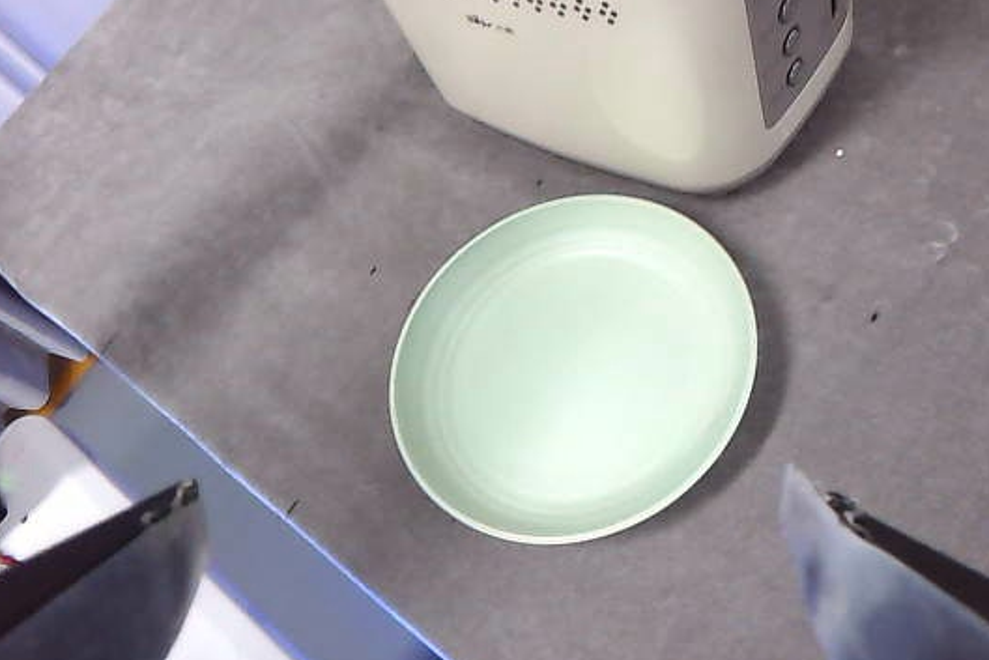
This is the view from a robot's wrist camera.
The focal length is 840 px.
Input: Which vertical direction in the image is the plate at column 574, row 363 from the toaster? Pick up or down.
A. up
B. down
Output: B.
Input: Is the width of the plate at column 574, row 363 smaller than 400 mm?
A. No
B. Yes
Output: B.
